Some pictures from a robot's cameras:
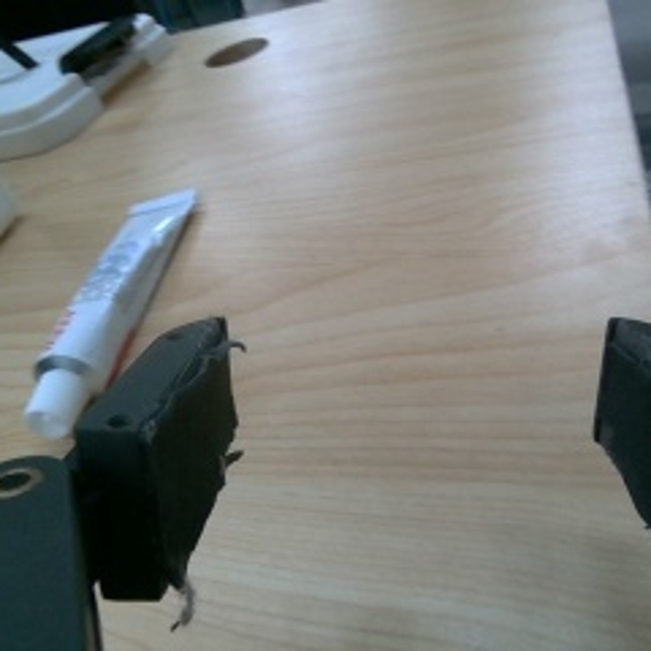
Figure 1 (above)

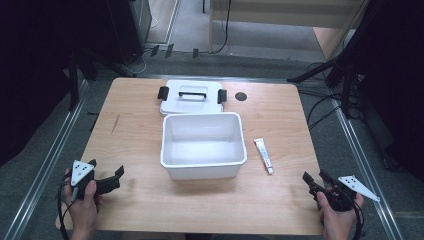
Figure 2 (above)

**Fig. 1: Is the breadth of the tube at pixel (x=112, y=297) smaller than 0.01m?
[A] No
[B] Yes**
A

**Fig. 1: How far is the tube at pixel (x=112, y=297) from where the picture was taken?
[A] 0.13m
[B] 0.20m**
B

